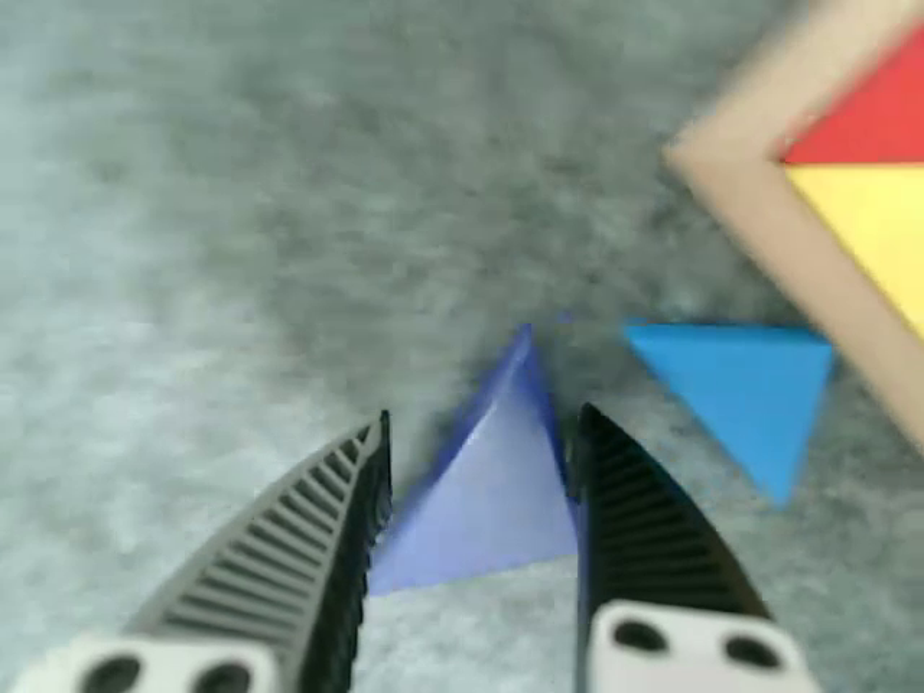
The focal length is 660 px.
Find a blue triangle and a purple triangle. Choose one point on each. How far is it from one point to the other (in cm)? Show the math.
Blue triangle: at (744, 383), depth ≈ 11.3 cm
Purple triangle: at (484, 507), depth ≈ 12.2 cm
Gap in the image plane ≈ 5.0 cm
Depth gap = 12.2 − 11.3 = 0.9 cm
Total distance = √(gap in the image plane² + depth gap²) = √(5.0² + 0.9²) = 5.1 cm
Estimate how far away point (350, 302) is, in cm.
10.9
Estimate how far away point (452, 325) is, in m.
0.111
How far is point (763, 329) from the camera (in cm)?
11.3
